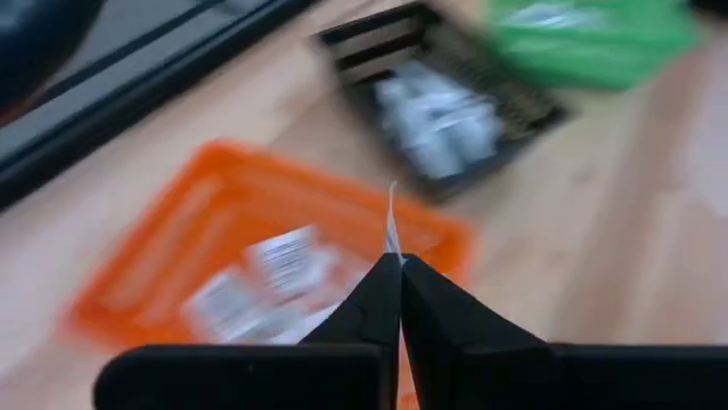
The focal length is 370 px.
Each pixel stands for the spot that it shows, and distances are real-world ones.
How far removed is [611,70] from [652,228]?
0.145 m

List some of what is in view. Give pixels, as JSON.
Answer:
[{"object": "thin white packet", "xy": [391, 222]}]

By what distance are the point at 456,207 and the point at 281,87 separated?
0.596 ft

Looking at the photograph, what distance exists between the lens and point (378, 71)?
1.052 ft

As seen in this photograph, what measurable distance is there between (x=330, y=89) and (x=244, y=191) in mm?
138

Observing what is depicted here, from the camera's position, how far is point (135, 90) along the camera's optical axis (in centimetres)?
29.3

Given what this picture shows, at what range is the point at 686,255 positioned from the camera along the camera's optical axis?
0.244 metres

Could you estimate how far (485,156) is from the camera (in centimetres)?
26.0

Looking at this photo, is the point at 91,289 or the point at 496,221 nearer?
the point at 91,289

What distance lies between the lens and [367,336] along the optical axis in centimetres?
6.0

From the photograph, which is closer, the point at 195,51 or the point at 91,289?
the point at 91,289

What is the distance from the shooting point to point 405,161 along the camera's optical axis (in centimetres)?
23.9

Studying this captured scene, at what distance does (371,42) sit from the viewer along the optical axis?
0.301 metres

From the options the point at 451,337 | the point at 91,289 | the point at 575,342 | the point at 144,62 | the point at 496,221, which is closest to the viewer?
the point at 451,337

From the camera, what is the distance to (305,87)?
321mm

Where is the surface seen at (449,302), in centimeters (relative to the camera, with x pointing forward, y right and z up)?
(7.4, 1.7, -2.0)

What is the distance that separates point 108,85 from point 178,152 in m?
0.091

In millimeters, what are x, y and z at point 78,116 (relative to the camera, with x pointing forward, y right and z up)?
(276, -215, 66)
